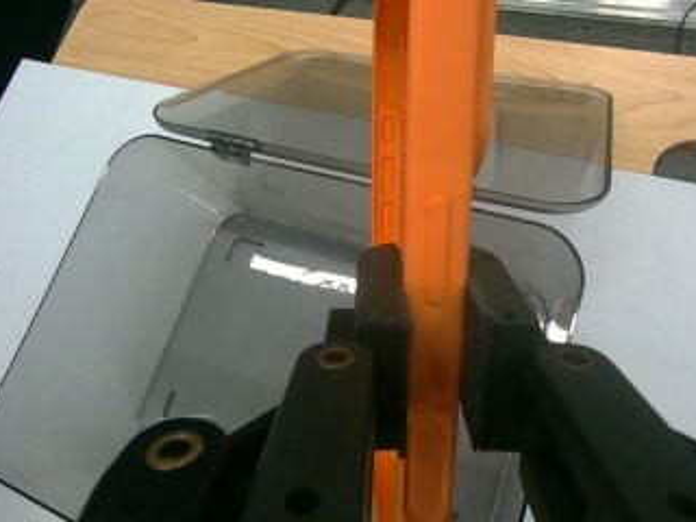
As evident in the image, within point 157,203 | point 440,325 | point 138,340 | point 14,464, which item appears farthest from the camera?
point 138,340

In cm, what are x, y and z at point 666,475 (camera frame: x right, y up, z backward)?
(3.3, -2.2, -4.7)

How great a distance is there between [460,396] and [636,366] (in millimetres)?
203

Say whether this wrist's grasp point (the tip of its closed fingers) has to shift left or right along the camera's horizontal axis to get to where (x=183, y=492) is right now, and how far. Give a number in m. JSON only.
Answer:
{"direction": "left", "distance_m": 0.034}

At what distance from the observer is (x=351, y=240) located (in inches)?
11.95

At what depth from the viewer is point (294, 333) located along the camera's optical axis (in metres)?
0.30

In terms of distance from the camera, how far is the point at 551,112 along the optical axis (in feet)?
0.93

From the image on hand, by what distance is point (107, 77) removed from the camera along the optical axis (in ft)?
1.34

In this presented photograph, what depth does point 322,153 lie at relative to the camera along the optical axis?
0.24 meters

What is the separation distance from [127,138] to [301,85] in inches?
6.11

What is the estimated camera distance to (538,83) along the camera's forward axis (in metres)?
0.31

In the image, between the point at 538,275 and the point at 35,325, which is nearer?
the point at 35,325

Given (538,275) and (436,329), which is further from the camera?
(538,275)

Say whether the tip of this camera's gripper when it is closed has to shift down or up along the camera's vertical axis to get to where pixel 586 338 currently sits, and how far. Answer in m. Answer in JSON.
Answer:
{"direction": "down", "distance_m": 0.036}

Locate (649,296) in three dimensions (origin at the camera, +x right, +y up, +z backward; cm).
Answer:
(16.4, -2.0, -24.5)

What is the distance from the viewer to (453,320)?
8.5cm

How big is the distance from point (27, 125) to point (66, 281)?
254 millimetres

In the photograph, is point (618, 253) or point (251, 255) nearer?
point (618, 253)

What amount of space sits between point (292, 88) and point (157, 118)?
4.01 inches

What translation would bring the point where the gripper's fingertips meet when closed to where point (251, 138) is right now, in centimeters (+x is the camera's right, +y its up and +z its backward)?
(-6.2, 6.5, -11.6)

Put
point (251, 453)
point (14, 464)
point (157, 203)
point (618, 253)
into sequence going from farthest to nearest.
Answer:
1. point (157, 203)
2. point (618, 253)
3. point (14, 464)
4. point (251, 453)

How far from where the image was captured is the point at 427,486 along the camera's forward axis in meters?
0.09

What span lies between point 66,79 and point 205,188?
0.725 feet

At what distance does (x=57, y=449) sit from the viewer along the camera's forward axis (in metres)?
0.25

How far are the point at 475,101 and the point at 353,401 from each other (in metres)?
0.05

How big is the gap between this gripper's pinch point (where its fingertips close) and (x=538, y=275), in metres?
0.17

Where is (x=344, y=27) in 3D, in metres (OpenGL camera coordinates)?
(-0.002, 0.188, -0.379)
